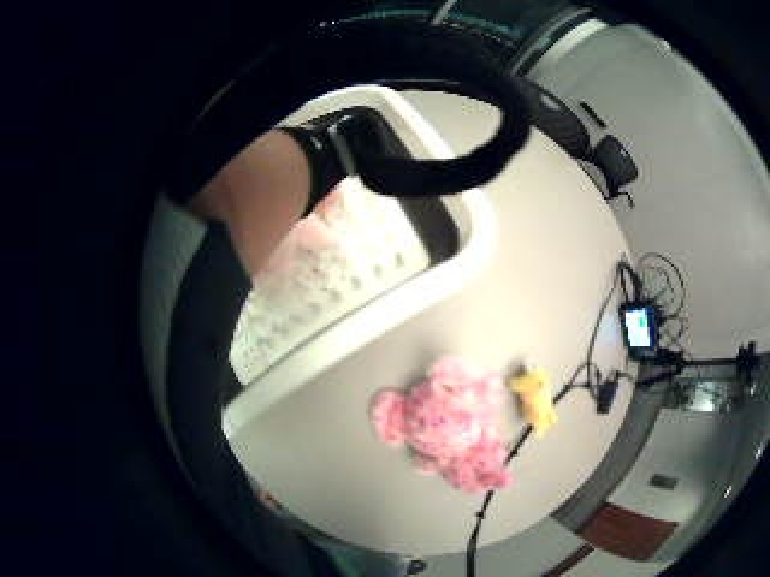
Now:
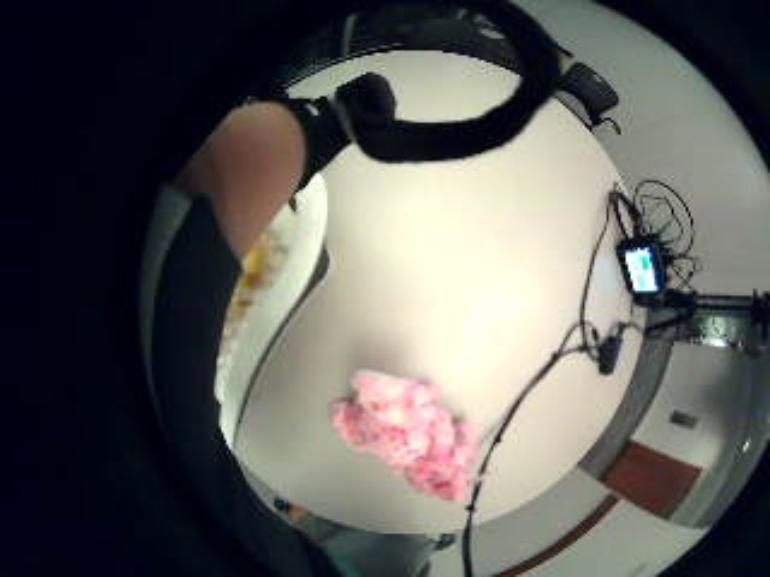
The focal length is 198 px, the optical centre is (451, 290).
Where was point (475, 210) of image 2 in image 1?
[527, 264]
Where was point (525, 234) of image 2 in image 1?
[556, 288]
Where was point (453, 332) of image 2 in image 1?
[502, 350]
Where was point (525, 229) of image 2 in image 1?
[557, 284]
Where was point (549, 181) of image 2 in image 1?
[576, 251]
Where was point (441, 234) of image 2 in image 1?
[504, 276]
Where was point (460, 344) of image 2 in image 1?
[505, 361]
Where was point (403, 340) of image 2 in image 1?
[466, 348]
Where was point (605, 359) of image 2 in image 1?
[603, 400]
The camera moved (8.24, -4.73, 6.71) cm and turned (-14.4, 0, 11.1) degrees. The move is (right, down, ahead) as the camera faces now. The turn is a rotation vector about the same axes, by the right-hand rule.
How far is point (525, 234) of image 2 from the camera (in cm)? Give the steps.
In image 1: (556, 288)
Lens distortion: too large to triangulate
Estimated depth ≈ 25.5 cm
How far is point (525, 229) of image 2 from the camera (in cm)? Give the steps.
In image 1: (557, 284)
Lens distortion: too large to triangulate
Estimated depth ≈ 25.6 cm
